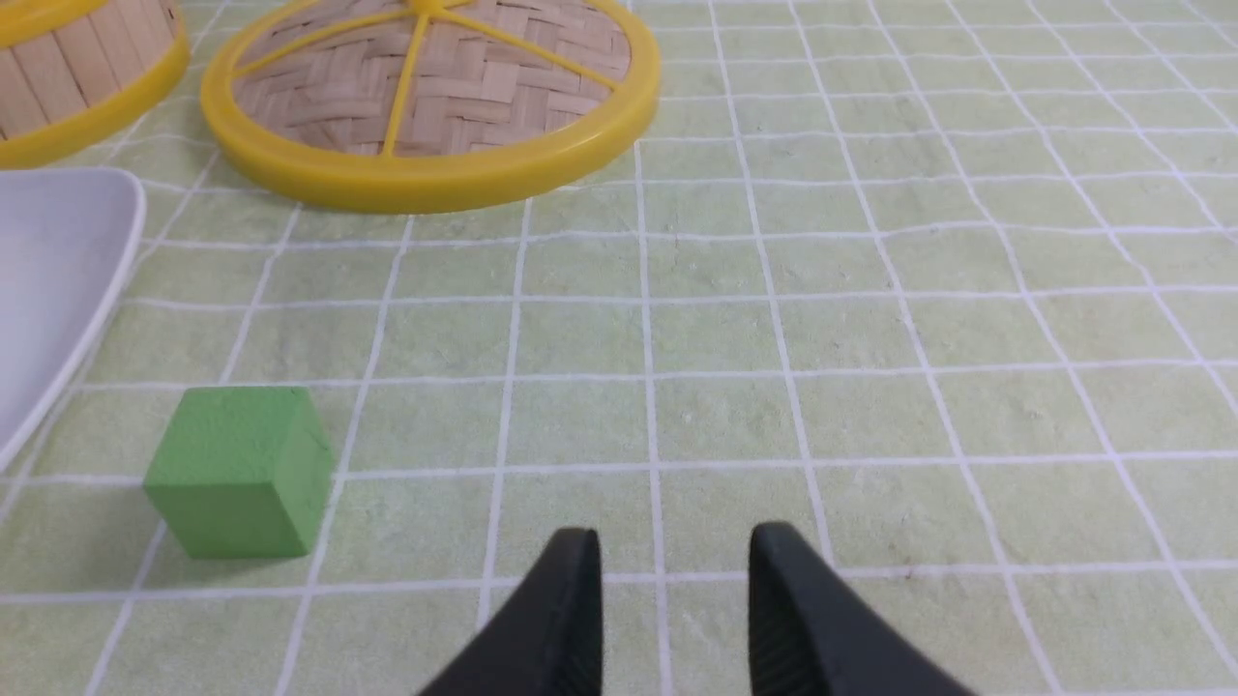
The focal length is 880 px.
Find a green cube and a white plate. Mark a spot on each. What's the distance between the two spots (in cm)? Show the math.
Green cube: at (238, 477), depth ≈ 22.5 cm
White plate: at (71, 209), depth ≈ 34.4 cm
Difference in the image plane ≈ 14.9 cm
Depth difference = 34.4 - 22.5 = 11.9 cm
Total distance = √(difference in the image plane² + depth difference²) = √(14.9² + 11.9²) = 19.1 cm
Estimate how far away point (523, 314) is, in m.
0.322
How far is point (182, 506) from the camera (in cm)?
22.9
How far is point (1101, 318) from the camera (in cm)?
32.1
